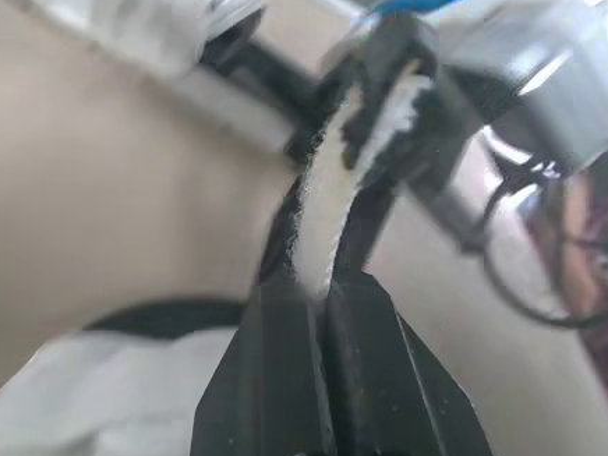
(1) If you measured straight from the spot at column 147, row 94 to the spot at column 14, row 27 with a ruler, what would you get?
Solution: 0.072 m.
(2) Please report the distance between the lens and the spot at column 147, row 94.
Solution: 0.290 m.
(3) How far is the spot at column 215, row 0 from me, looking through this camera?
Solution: 0.299 m.
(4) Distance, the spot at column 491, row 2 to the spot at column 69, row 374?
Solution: 0.166 m.
